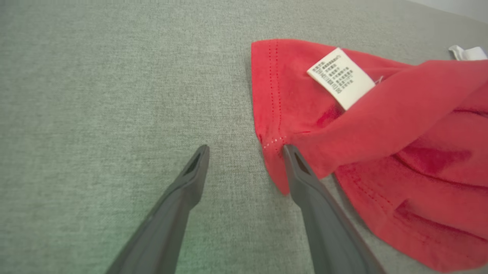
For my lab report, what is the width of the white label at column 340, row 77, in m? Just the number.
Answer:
0.033
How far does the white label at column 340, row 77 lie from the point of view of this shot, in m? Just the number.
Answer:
0.110
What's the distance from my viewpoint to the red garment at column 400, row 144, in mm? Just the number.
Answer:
97
